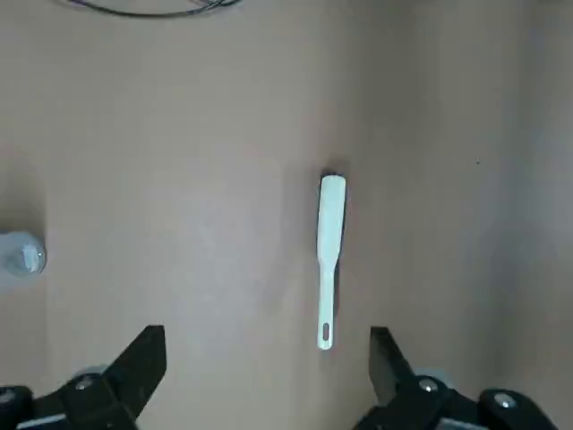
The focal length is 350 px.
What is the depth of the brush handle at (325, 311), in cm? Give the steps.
True size ≈ 12.7 cm
Edges: (325, 349), (326, 268)
Size in the image = sqrt((326 - 325)^2 + (349 - 268)^2) = 81 px
Depth = focal length * true size / size in the image = 350 * 12.7 / 81 = 54.9 cm
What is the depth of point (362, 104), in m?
0.585
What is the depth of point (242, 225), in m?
0.610
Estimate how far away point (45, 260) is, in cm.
61.4
